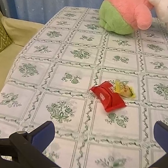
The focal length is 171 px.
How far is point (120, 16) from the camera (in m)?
0.45
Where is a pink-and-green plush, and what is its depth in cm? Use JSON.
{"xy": [127, 8], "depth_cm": 43.6}
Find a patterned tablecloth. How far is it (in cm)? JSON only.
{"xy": [72, 56], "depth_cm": 39.6}
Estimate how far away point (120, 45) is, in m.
0.46
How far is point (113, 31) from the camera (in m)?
0.52
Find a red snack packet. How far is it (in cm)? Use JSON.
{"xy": [108, 96], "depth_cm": 29.4}
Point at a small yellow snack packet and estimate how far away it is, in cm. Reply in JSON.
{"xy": [124, 90], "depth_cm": 31.3}
